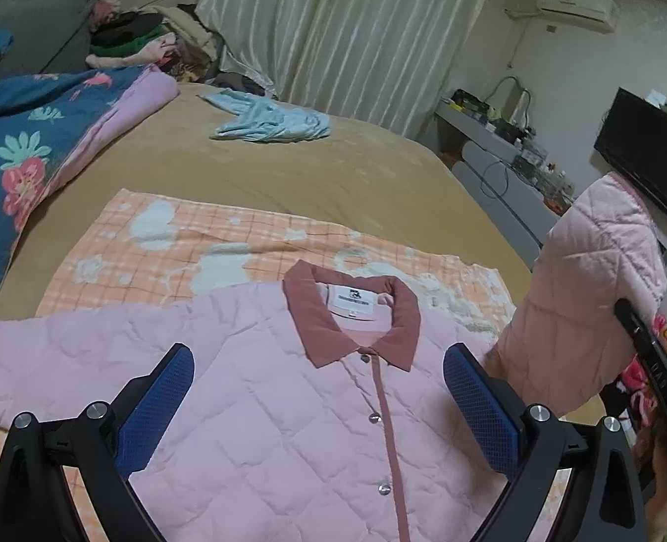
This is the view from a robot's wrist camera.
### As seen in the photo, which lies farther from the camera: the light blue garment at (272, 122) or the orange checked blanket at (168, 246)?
light blue garment

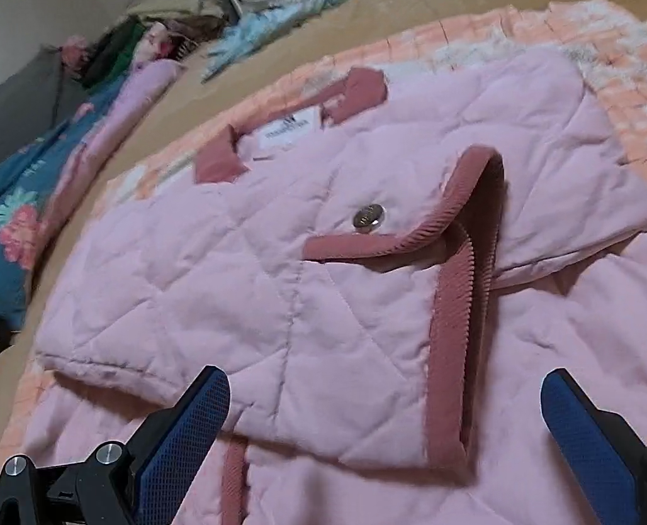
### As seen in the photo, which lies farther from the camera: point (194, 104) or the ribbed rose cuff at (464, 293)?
point (194, 104)

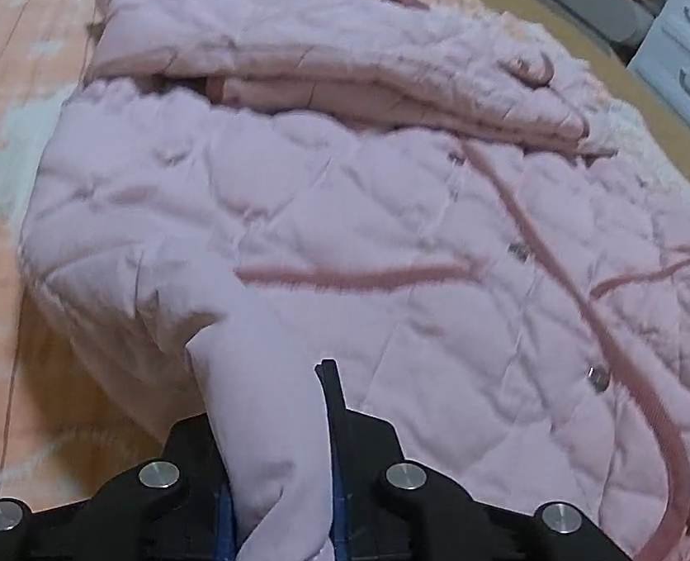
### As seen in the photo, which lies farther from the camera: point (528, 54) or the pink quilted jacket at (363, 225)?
point (528, 54)

